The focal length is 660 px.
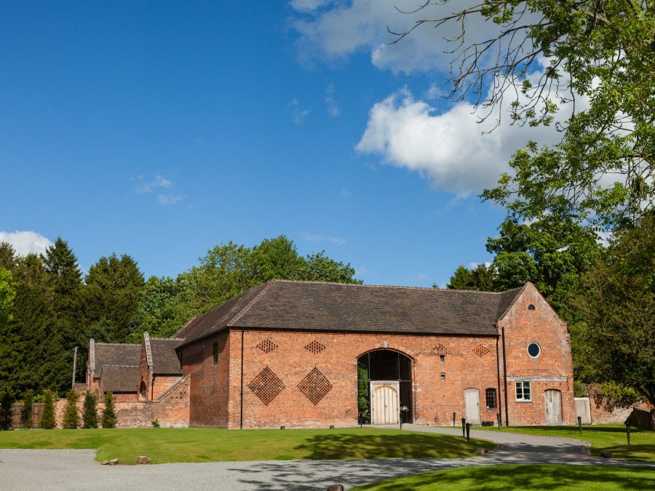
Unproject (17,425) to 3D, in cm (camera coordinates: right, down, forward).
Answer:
(-2004, 1164, 4296)

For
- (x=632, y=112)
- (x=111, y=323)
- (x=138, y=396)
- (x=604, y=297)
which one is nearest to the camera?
(x=632, y=112)

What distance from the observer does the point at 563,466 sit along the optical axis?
600 inches

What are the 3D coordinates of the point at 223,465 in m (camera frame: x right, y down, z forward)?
(-3.00, 6.37, 19.16)

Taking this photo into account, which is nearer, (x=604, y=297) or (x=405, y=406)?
(x=604, y=297)

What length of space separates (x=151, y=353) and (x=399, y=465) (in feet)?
99.4

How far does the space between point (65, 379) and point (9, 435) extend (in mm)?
30300

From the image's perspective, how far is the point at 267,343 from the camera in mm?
35510

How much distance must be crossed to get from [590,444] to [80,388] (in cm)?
4317

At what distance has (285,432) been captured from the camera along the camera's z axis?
27929 millimetres

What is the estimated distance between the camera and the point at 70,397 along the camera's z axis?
134ft

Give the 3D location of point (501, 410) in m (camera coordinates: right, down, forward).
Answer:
(10.16, 9.67, 38.50)

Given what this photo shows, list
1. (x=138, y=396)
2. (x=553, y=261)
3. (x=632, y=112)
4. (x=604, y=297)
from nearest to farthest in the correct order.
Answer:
(x=632, y=112), (x=604, y=297), (x=138, y=396), (x=553, y=261)

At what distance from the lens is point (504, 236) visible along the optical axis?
60.5 m

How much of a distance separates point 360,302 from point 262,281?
33.8m

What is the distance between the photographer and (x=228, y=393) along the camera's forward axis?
34.4 metres

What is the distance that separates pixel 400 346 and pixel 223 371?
10028 mm

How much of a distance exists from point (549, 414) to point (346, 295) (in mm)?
14121

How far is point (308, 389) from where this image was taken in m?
35.7

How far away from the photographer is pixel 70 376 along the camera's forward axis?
62139mm

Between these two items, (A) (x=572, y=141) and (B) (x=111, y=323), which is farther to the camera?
(B) (x=111, y=323)

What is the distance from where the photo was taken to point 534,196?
17.8 metres

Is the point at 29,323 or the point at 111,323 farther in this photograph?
the point at 111,323
